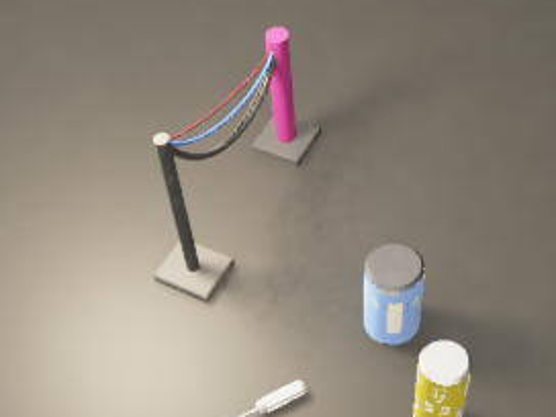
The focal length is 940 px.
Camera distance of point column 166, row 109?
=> roughly 4.6 feet
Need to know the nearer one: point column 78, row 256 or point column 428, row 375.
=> point column 428, row 375
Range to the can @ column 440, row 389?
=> roughly 3.1 feet
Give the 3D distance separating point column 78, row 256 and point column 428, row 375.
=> roughly 1.7 feet
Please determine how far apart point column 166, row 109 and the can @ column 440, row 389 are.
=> roughly 2.1 feet
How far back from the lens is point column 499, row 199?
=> roughly 4.1 feet
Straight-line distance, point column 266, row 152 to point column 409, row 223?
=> roughly 0.7 feet
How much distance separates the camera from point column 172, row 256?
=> roughly 4.0 feet
